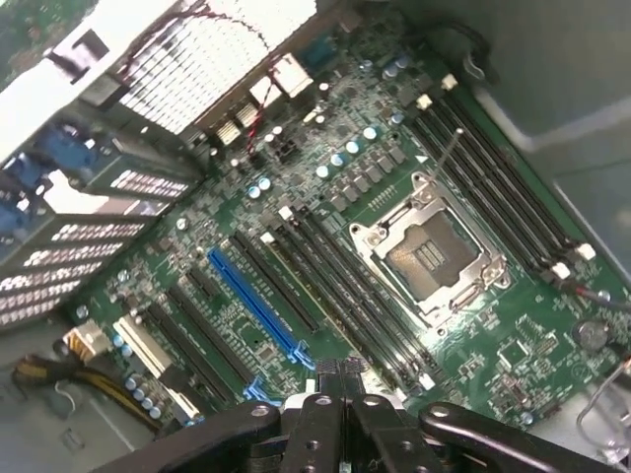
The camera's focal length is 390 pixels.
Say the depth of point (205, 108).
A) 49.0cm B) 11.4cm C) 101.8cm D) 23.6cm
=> D) 23.6cm
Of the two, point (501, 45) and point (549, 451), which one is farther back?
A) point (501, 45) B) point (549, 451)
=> A) point (501, 45)
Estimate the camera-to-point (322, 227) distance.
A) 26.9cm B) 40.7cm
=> A) 26.9cm
